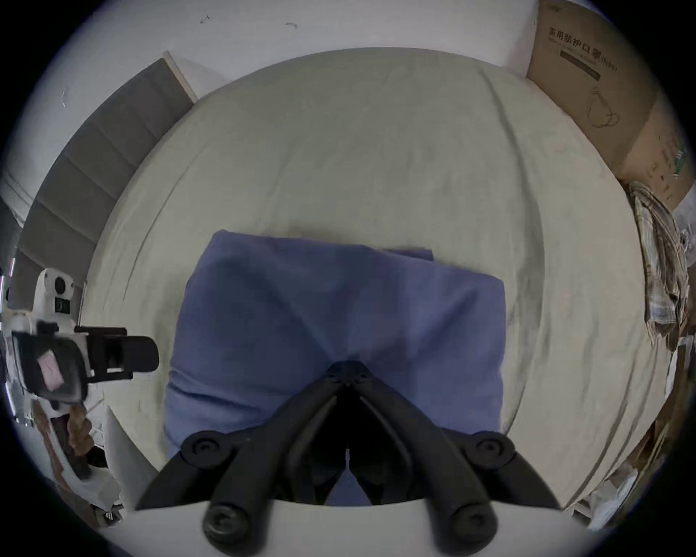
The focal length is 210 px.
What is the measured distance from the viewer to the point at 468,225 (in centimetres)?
14.5

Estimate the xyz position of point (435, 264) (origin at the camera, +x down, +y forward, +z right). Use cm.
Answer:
(-1.0, 13.0, 5.8)

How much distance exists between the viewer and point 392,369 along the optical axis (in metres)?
0.114

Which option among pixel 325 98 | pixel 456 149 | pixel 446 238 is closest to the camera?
pixel 446 238

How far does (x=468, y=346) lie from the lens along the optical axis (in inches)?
4.51

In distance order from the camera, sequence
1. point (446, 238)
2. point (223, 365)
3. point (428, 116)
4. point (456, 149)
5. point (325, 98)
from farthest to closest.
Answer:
point (325, 98) → point (428, 116) → point (456, 149) → point (446, 238) → point (223, 365)

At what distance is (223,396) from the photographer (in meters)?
0.109

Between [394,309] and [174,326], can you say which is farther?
[174,326]

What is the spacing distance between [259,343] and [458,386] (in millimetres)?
131

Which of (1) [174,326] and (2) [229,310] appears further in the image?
(1) [174,326]

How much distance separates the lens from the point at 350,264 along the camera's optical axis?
13.3 centimetres

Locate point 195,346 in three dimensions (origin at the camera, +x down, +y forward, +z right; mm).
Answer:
(49, 118, -111)

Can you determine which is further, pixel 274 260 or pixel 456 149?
pixel 456 149

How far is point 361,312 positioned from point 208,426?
144mm

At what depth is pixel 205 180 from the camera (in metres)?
0.224

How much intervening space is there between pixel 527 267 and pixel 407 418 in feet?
0.501

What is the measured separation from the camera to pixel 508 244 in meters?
0.135

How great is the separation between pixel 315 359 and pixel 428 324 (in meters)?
0.073

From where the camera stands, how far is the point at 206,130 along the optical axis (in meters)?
0.307

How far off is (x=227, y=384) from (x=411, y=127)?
30.6 cm

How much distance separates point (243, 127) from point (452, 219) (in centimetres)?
35.5

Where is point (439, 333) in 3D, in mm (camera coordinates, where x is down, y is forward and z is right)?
(34, 118, 57)

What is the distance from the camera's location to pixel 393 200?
0.162m
